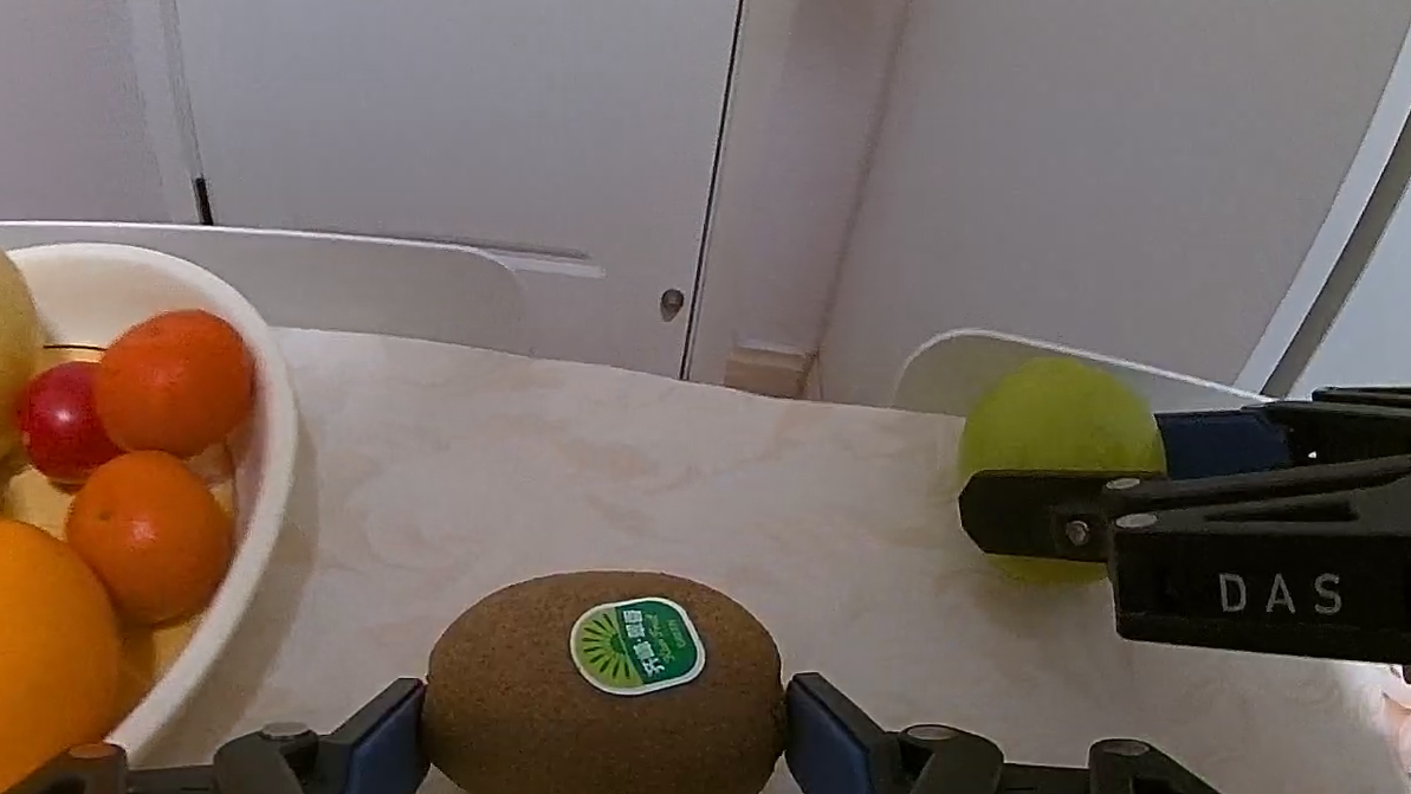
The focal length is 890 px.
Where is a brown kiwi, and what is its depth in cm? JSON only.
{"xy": [560, 750], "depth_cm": 13.0}
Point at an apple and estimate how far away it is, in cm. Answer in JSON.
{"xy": [60, 430], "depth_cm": 19.0}
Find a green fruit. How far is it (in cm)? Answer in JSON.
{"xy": [1059, 414], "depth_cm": 18.6}
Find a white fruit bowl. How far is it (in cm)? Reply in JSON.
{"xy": [92, 291], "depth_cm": 23.0}
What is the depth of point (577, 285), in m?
1.28
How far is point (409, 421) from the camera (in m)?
0.23
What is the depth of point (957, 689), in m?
0.20
